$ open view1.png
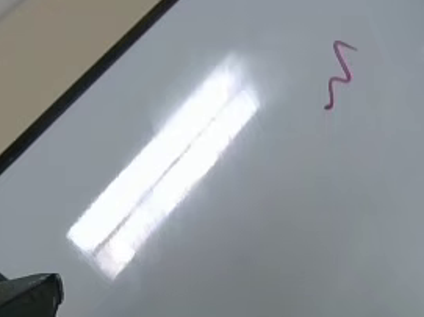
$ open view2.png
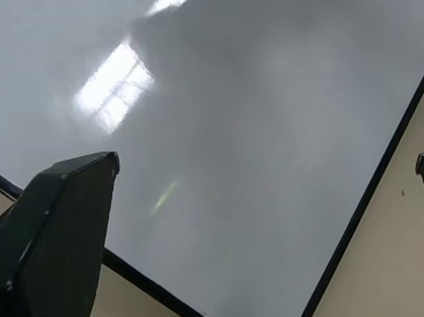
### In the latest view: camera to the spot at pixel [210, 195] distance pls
20 cm.

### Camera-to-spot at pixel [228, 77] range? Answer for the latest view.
21 cm.

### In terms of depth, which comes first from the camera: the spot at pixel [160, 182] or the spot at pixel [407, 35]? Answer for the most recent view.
The spot at pixel [160, 182].

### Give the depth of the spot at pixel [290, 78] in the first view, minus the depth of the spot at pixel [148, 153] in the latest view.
4 cm.

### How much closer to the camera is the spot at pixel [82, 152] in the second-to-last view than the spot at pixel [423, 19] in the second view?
5 cm.

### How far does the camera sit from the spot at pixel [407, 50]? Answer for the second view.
24 cm.

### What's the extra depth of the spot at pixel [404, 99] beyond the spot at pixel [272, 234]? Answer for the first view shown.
4 cm.

